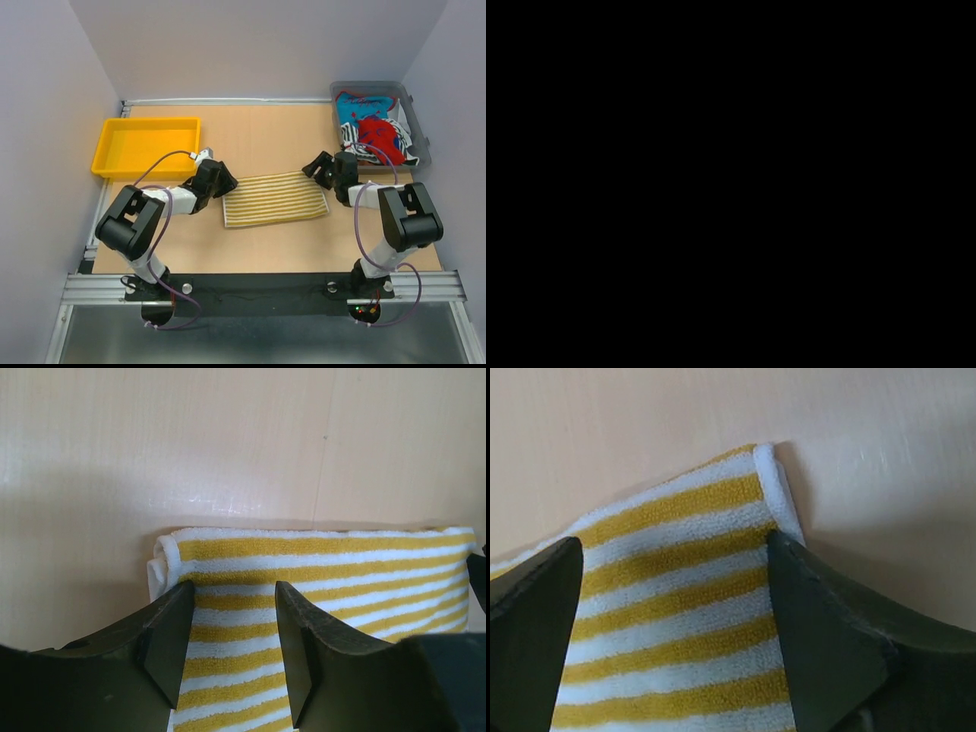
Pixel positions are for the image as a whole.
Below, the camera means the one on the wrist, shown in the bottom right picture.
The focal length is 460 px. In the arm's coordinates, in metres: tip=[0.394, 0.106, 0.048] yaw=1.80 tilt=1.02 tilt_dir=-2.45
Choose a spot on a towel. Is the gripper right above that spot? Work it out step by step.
Towel: pixel (665, 542)
Spot straight below the gripper: (691, 543)
Offset right in the image ~ -0.010 m
Offset up in the image ~ -0.001 m
Image right, in the arm's axes = (cos(yaw), sin(yaw)) = (cos(1.80), sin(1.80)) = (-0.227, 0.974)
Image up, in the arm's axes = (-sin(yaw), cos(yaw)) = (-0.974, -0.227)
Move = offset right * image right + offset up * image up = -0.010 * (-0.227, 0.974) + (-0.001) * (-0.974, -0.227) = (0.003, -0.010) m
Target = tip + move = (0.394, 0.106) + (0.003, -0.010) = (0.397, 0.096) m
Length of the move = sqrt(0.003**2 + (-0.010)**2) = 0.010 m
Lined up (within 0.02 m)? 0.010 < 0.02, so yes
